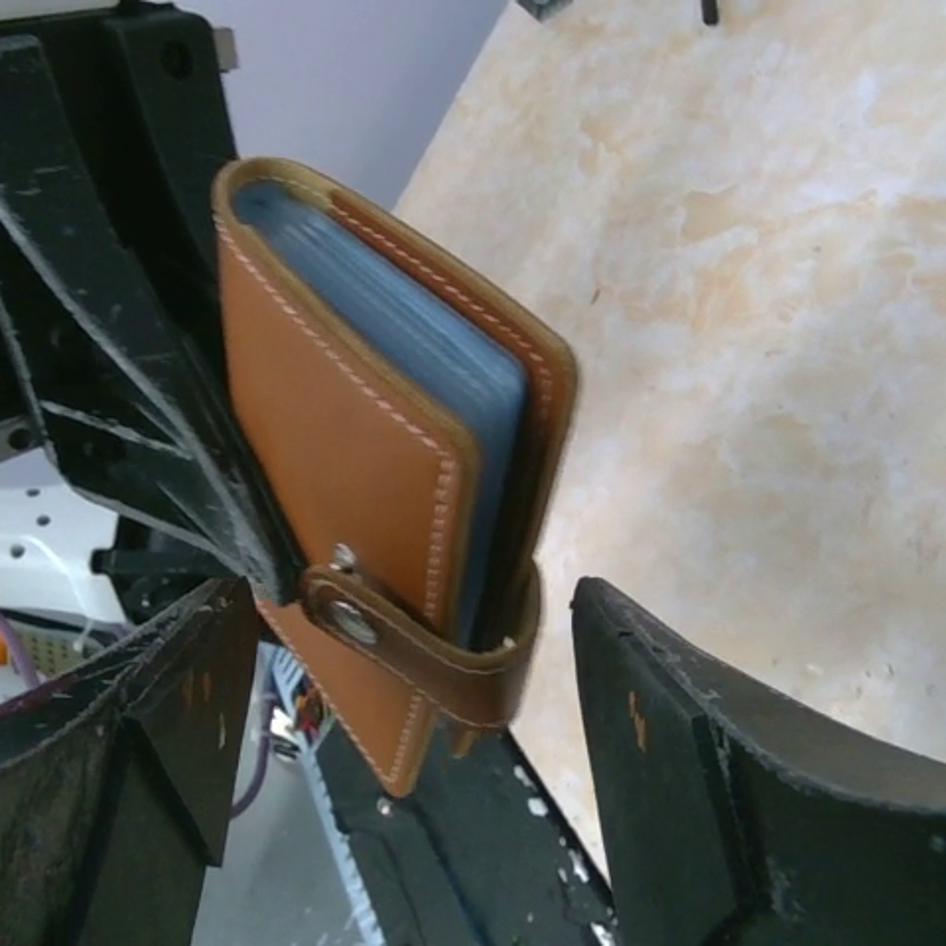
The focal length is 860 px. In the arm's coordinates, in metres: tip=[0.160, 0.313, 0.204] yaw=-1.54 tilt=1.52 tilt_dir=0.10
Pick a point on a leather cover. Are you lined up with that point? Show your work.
Leather cover: pixel (369, 458)
Where the gripper would land if lowered vertically: (407, 596)
Gap right in the image ~ 0.022 m (as if seen from straight overhead; perspective puts the point's pixel left of the landing spot)
Gap up in the image ~ 0.005 m
Image right, in the arm's axes = (cos(yaw), sin(yaw)) = (cos(-1.54), sin(-1.54)) = (0.031, -1.000)
Image up, in the arm's axes = (-sin(yaw), cos(yaw)) = (1.000, 0.031)
Move = gap right * image right + gap up * image up = 0.022 * (0.031, -1.000) + 0.005 * (1.000, 0.031) = (0.006, -0.022) m
Target = tip + move = (0.160, 0.313) + (0.006, -0.022) = (0.166, 0.291) m
Distance to move = sqrt(0.006**2 + (-0.022)**2) = 0.023 m
Lined up (within 0.02 m)? 0.023 >= 0.02, so no
